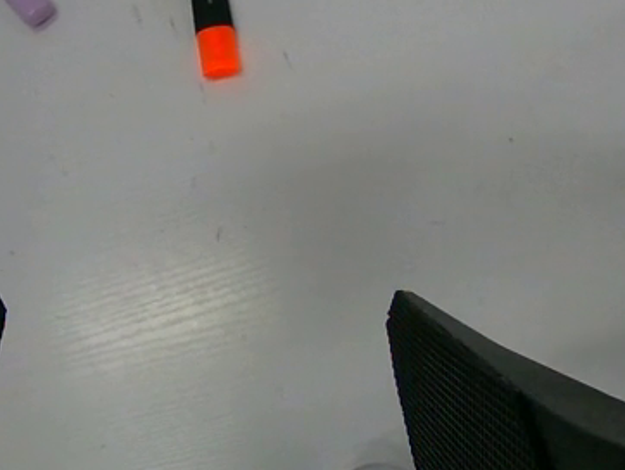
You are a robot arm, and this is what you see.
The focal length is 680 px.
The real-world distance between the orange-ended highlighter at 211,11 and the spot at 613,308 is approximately three hundred twenty-nine millimetres.
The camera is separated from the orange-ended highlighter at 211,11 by four hundred sixty-seven millimetres.
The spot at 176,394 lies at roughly four hundred twenty-six millimetres from the camera.
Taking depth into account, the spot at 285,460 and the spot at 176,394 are seventy-nine millimetres apart.
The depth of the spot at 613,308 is four hundred fifty-three millimetres.
